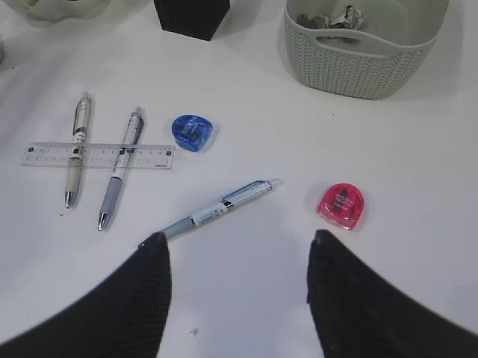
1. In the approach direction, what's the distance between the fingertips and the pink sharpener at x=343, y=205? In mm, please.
Around 190 millimetres to go.
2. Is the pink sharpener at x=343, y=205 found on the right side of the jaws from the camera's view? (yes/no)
yes
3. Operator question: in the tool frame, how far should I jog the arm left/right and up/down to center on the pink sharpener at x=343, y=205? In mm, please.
It's 101 millimetres right and 100 millimetres down.
